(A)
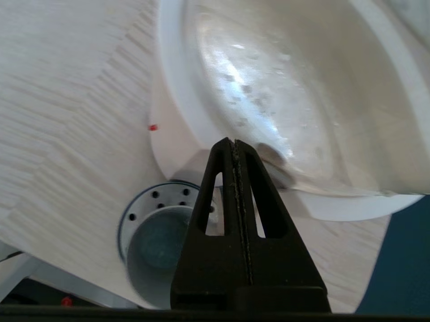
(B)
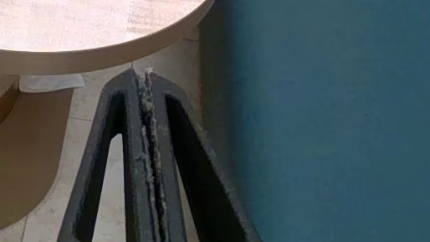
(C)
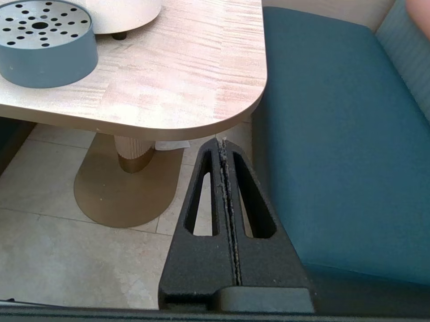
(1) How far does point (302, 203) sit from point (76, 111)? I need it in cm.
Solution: ~51.4 cm.
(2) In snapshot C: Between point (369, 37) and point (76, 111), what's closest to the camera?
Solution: Point (76, 111).
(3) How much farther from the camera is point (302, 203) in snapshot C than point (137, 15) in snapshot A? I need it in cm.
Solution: 26.0 cm.
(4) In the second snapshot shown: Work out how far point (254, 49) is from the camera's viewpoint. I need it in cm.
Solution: ~82.2 cm.
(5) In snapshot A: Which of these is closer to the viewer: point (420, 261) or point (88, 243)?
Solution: Point (88, 243).
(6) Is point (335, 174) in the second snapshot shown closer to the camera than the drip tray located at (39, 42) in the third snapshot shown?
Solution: No.
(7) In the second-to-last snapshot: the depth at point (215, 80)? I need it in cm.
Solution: ~90.7 cm.
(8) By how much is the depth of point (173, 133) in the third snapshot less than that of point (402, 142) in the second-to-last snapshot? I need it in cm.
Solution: 45.6 cm.
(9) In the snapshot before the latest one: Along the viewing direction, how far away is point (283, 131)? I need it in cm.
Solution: ~73.2 cm.
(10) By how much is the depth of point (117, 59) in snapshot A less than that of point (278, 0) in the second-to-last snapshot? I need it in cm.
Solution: 52.4 cm.
